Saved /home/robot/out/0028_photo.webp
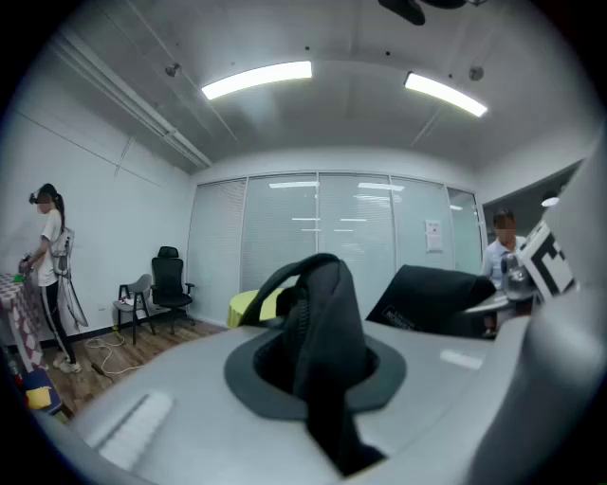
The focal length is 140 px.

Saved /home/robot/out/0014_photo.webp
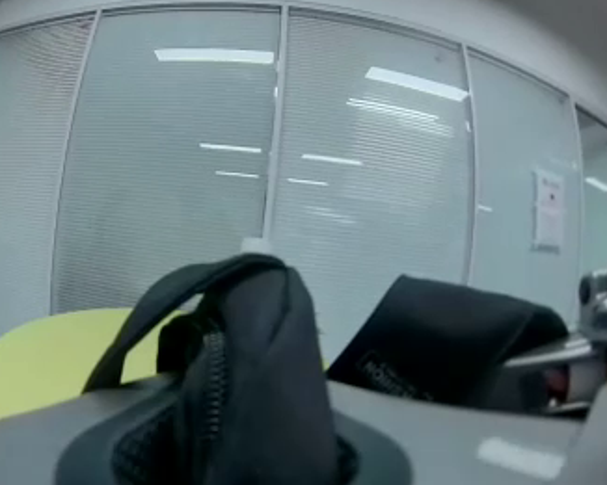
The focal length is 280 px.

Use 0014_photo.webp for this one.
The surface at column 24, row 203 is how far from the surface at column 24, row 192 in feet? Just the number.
0.2
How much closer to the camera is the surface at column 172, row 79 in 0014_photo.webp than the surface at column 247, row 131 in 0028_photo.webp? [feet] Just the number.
3.6
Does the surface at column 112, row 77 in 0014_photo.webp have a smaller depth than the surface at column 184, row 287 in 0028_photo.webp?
Yep
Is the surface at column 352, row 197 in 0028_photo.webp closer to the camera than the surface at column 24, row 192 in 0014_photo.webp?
Nope
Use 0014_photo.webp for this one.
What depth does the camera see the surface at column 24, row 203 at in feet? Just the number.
3.4
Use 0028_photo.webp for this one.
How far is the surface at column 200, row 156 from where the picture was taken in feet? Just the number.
6.4
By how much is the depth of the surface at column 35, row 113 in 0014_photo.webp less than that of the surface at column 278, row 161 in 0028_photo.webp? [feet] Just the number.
3.7
